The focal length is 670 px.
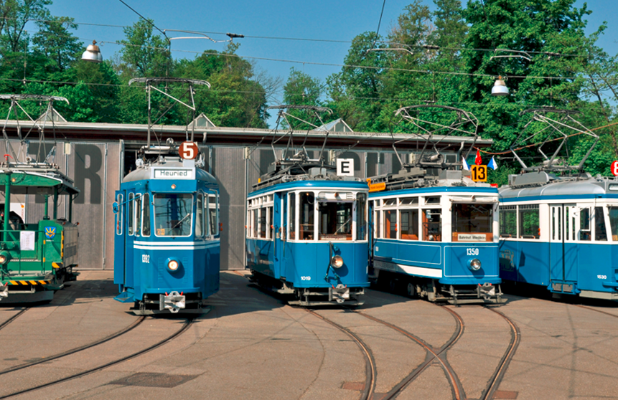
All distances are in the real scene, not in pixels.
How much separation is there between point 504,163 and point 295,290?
23.7m

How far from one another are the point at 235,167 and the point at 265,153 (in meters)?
1.47

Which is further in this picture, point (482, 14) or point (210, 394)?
point (482, 14)

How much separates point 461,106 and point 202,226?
26990 millimetres

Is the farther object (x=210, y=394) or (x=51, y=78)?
(x=51, y=78)

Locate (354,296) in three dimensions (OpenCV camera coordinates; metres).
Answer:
(1.16, 2.43, 16.94)

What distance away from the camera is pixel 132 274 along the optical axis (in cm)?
1461

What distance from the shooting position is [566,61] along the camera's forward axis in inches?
1150

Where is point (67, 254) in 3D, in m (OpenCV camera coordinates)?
(-6.80, 1.52, 18.91)

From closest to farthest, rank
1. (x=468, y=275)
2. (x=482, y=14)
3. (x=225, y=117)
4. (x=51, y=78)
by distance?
(x=468, y=275) → (x=482, y=14) → (x=51, y=78) → (x=225, y=117)

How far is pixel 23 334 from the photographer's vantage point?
12043 mm

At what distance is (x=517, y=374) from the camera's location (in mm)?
8947

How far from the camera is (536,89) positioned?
34.8 meters

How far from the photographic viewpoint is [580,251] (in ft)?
56.1

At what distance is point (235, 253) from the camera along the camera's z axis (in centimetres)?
2927

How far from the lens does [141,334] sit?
1222cm

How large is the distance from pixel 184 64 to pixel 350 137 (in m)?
42.0

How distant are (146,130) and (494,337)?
19919 mm

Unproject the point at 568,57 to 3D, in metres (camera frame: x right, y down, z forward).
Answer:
(12.57, -6.89, 32.38)

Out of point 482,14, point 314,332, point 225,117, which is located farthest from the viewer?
point 225,117

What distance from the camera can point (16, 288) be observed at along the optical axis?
52.7ft

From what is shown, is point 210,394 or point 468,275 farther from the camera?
point 468,275

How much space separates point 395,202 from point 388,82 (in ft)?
128
